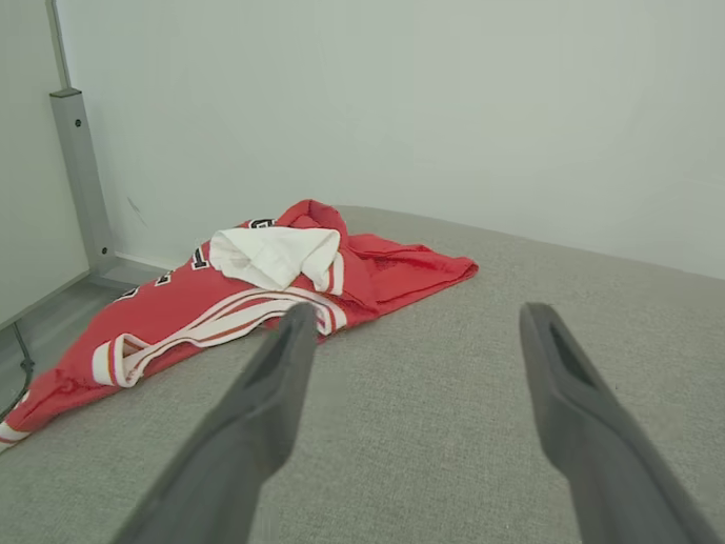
Please report the distance between the lens and the garment at (235, 306).
About 376 mm.
In the actual world, point (91, 485) is how far from the garment at (235, 306)?
About 140 mm.
Identify the one closer to the camera: point (241, 183) or point (446, 534).
Point (446, 534).
Find the depth of point (102, 114).
About 831 mm.
If you measured from the camera, would point (397, 274) or point (606, 168) be closer?
Point (397, 274).
What's the z-distance of point (599, 48) from the camera?
About 566 mm.
How far off is point (91, 485) from whoever took this picture?
About 278 mm.
